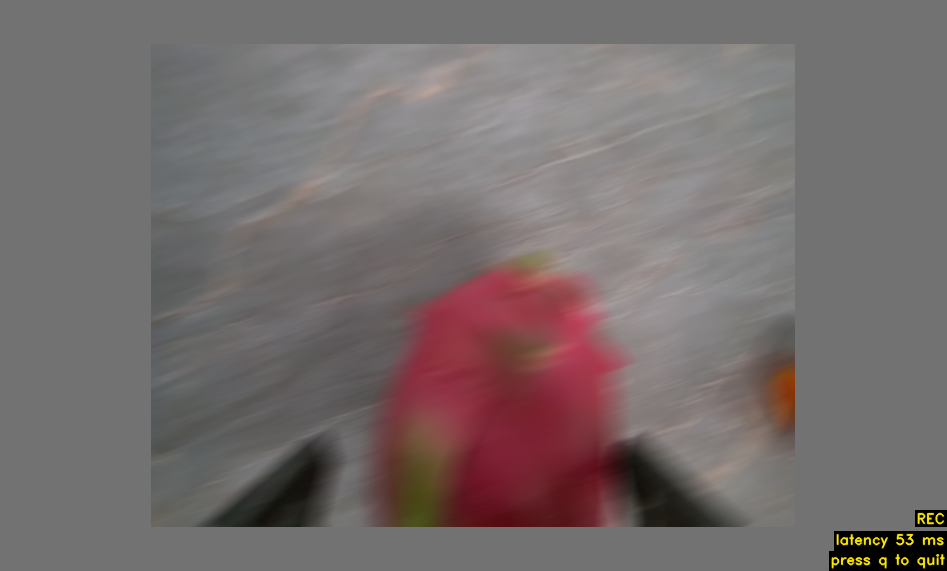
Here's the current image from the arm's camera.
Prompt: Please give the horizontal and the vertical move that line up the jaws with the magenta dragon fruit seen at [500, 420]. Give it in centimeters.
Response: Right by 0.9 cm, up by 2.3 cm

